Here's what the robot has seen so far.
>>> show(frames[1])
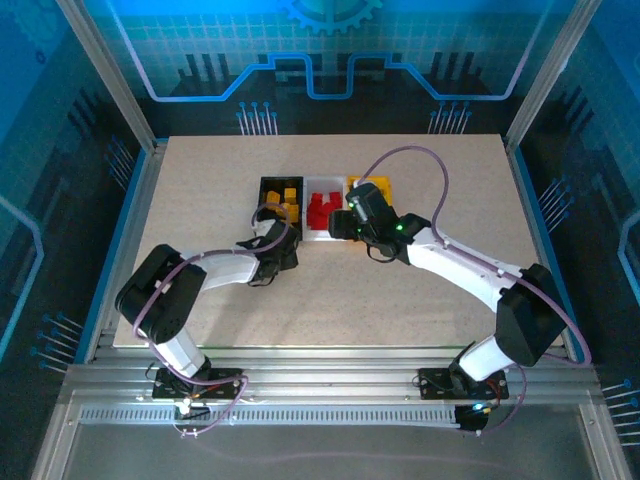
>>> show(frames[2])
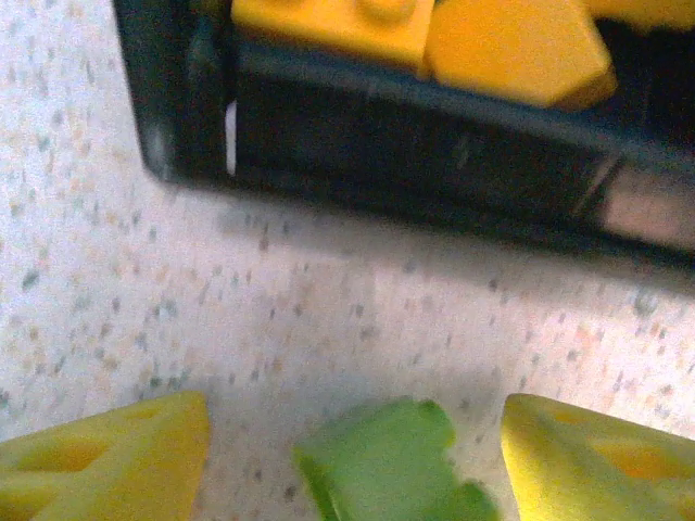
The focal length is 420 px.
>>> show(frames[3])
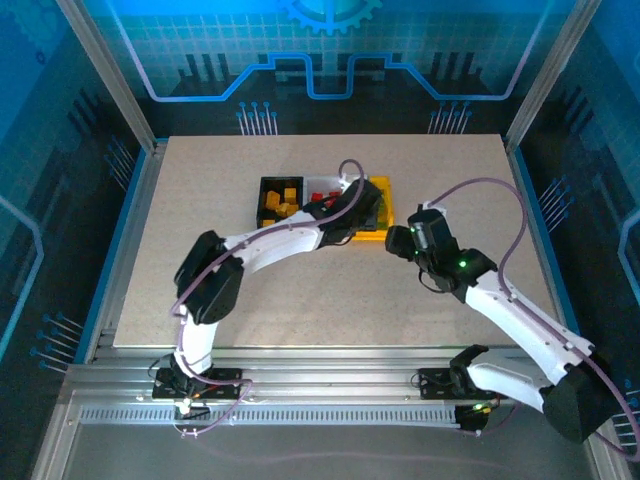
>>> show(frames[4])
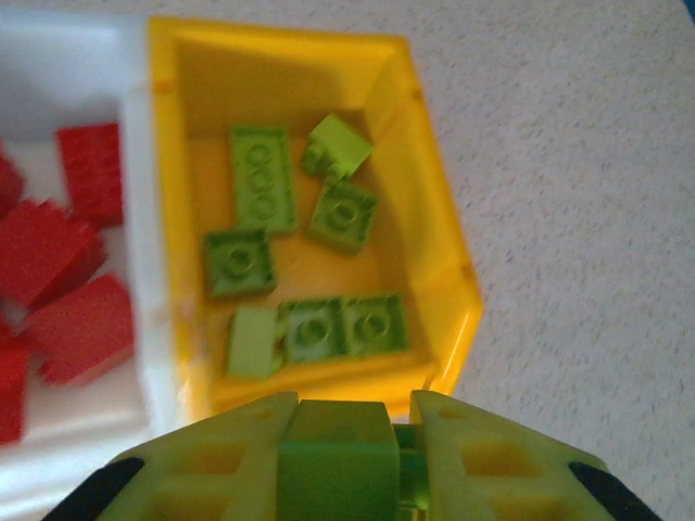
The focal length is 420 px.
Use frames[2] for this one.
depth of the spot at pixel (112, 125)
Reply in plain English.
About 4.0 inches.
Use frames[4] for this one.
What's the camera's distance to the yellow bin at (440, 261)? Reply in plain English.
It's 7.2 inches away.
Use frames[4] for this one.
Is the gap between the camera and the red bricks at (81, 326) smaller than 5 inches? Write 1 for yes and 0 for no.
0
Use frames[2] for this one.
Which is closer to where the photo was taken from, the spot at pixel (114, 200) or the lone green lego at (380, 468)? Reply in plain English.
The lone green lego at (380, 468) is closer.
